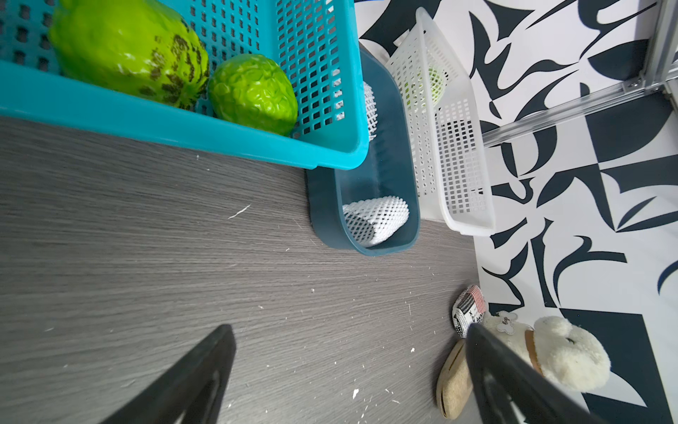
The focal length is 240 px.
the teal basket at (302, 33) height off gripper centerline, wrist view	Up 127 millimetres.
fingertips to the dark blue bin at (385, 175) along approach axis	290 millimetres.
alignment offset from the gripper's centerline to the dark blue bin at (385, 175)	Right 64 millimetres, down 43 millimetres.
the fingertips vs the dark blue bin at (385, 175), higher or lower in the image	Lower.
